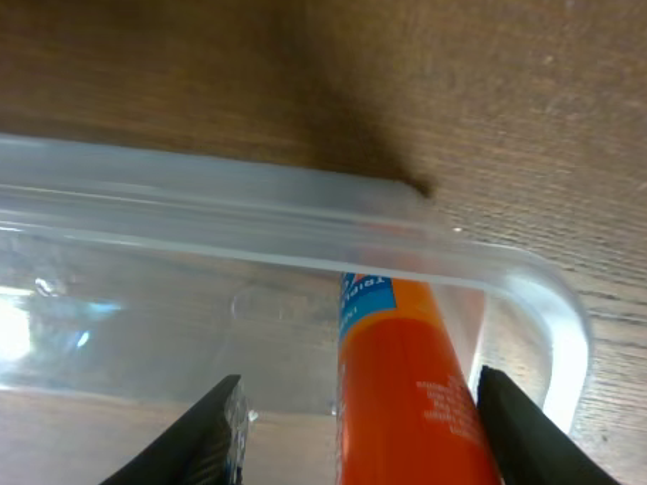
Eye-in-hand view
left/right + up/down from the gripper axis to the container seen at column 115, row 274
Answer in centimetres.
Left: 9.5 centimetres and down: 2.3 centimetres
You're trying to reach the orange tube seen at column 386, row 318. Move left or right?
Right
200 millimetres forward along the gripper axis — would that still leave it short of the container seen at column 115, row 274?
No
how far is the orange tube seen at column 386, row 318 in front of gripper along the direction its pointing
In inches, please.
0.7 inches
